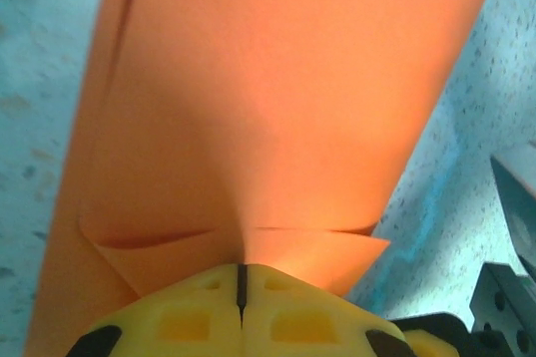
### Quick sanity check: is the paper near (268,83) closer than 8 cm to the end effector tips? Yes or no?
yes

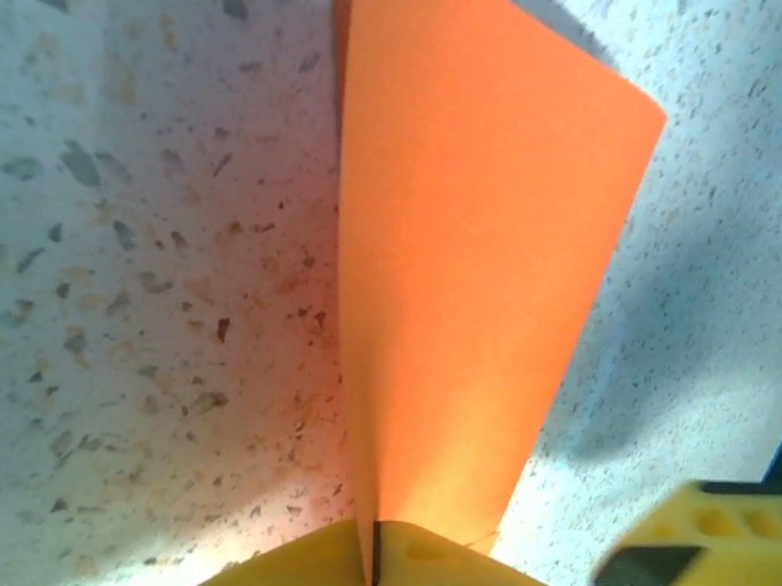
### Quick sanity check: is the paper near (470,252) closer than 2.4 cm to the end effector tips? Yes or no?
no

